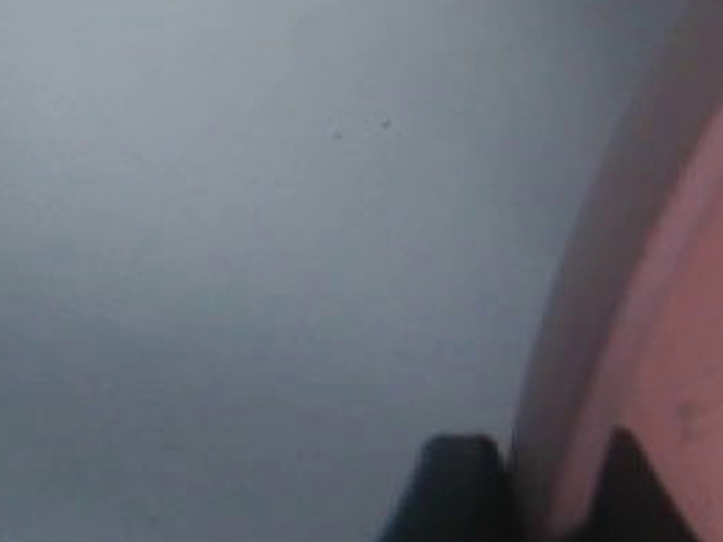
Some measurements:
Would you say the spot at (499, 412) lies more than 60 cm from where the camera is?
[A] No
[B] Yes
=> A
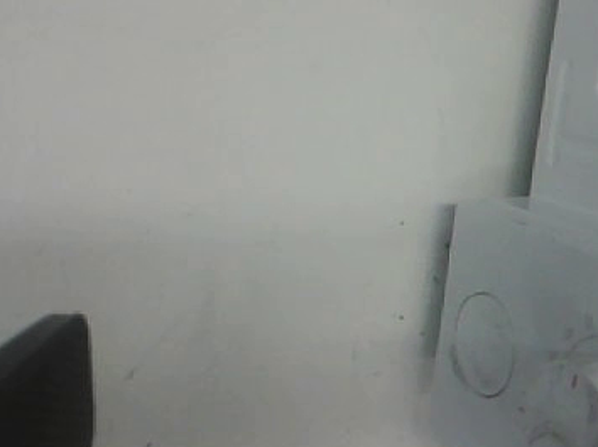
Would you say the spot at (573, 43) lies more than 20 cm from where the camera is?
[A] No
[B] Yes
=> B
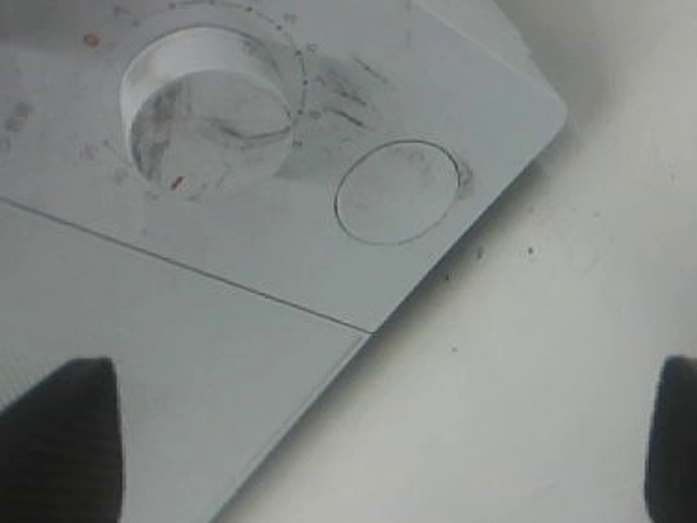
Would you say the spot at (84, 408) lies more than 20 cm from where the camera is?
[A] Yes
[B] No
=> B
